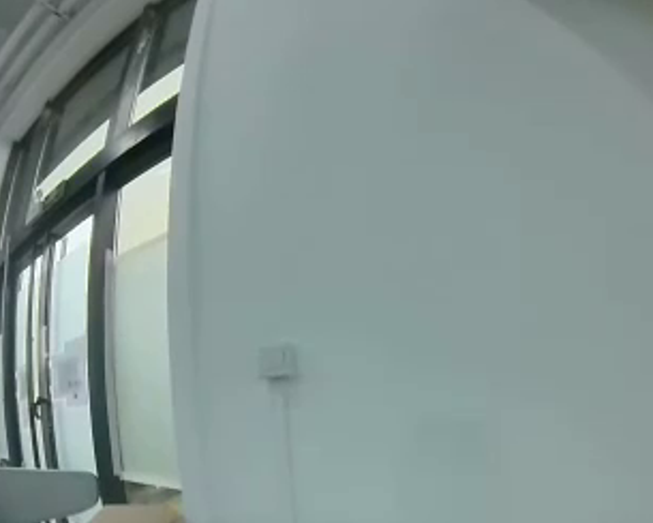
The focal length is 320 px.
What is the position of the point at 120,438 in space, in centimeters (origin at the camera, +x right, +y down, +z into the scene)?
(-113.0, 86.9, 136.6)

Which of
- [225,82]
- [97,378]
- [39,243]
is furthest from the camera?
[39,243]

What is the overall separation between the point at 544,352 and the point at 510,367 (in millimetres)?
78

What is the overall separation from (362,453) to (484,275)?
0.476 metres

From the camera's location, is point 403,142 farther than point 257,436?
Yes

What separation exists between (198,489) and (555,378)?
0.970m

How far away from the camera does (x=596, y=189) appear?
63.9 cm

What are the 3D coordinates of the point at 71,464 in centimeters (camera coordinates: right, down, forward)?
(-165.6, 114.0, 143.0)

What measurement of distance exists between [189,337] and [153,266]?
2.812ft

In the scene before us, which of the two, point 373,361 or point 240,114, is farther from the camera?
point 240,114

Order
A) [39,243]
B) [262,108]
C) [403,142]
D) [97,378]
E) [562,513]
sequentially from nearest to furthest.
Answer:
[562,513]
[403,142]
[262,108]
[97,378]
[39,243]

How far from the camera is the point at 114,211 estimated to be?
6.212ft

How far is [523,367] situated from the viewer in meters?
0.572

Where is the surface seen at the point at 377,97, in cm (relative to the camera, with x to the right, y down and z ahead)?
(14.0, -46.4, 92.8)

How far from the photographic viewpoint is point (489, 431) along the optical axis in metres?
0.550

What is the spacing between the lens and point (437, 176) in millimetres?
784

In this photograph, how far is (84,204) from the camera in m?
2.020

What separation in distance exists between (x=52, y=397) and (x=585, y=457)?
272.3cm

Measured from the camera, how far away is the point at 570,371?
0.535 metres

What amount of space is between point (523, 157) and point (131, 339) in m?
1.774

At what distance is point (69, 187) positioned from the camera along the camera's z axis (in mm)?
2053

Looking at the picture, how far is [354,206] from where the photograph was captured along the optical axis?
839 mm

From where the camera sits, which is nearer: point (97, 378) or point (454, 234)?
point (454, 234)
